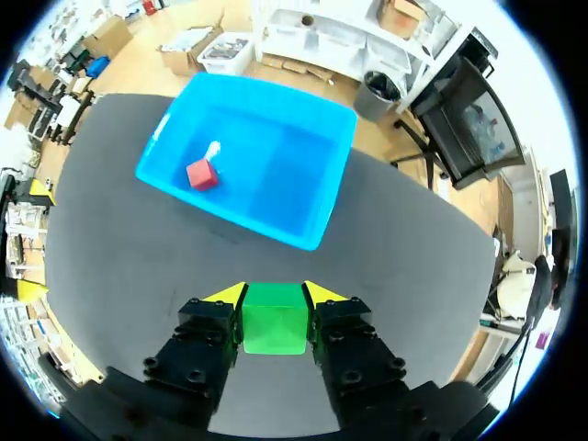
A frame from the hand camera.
What is the direct line distance between the spot at pixel x=392, y=80 and the red cube at x=201, y=174? Reply in plain English.
Best guess: 51.5 inches.
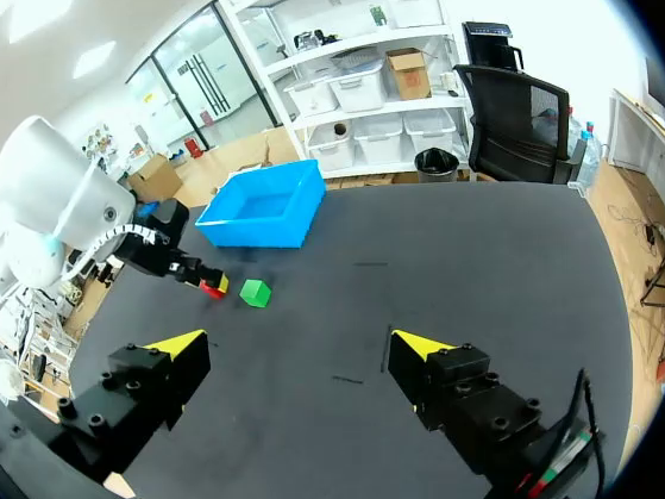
What is the direct line distance between the spot at pixel x=130, y=323 and the green cube at x=255, y=292? Reply in plain English.
Best guess: 14.6 inches.
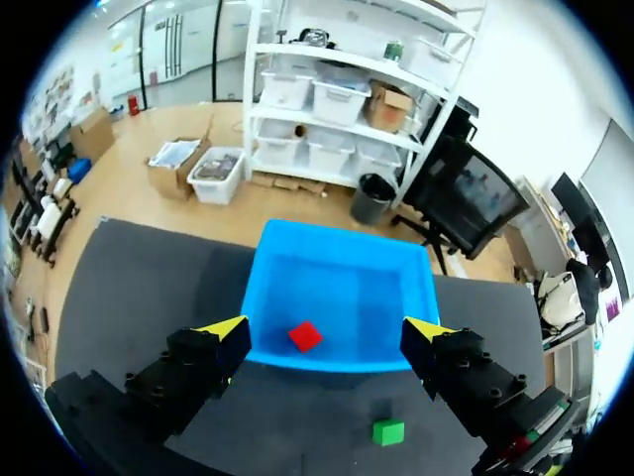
What is the direct line distance between the red cube at x=304, y=335 and the spot at pixel x=366, y=185? Reply in plain English.
Best guess: 48.3 inches.
